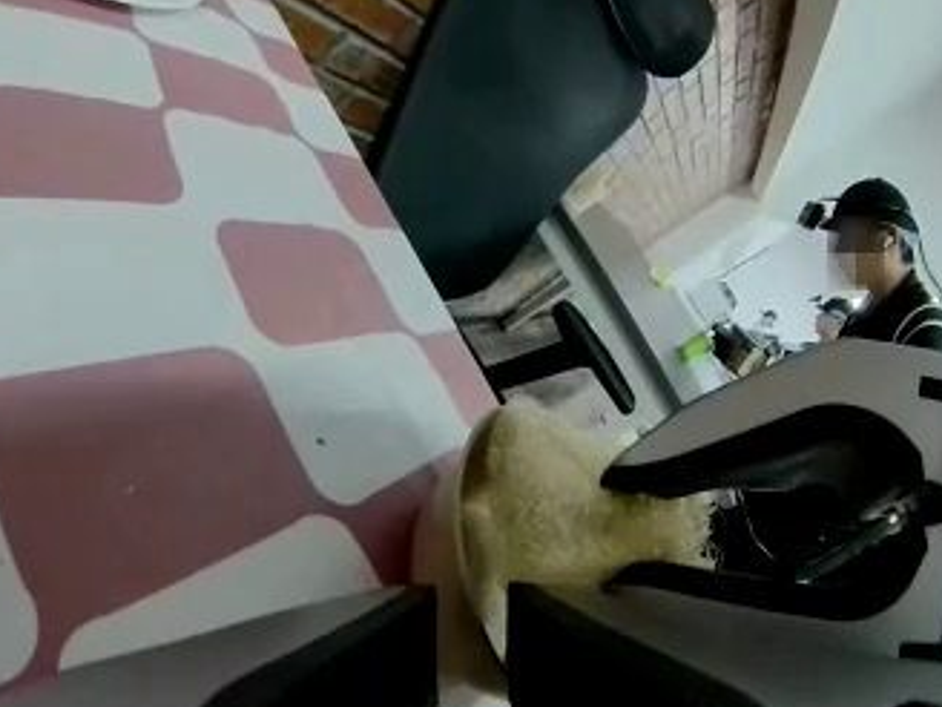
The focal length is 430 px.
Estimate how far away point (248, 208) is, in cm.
17.7
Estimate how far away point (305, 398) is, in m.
0.155
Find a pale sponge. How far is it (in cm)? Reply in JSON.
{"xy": [541, 521], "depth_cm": 12.3}
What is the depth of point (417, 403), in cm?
20.0
